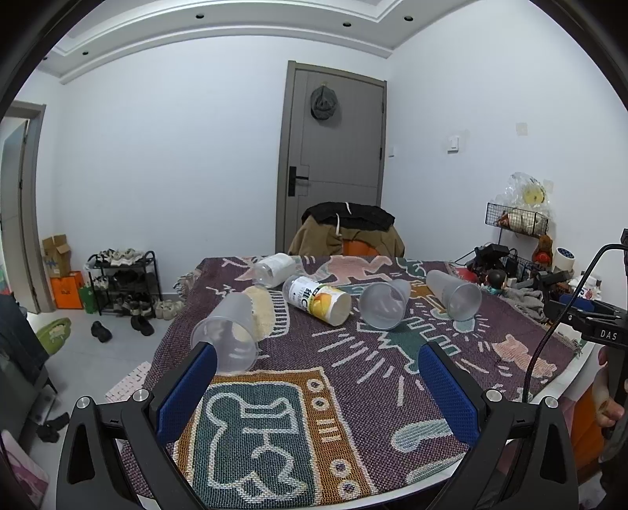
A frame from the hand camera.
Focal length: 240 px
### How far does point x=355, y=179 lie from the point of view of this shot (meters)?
1.908 m.

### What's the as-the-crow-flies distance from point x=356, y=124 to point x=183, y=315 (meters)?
1.979 m.

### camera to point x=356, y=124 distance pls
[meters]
1.726 m.

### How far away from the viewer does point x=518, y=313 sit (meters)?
0.451 m.

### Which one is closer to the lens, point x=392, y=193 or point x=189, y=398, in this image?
Point x=189, y=398.

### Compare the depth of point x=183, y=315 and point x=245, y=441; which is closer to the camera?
Point x=245, y=441.

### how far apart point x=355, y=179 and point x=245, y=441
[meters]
2.001 m.

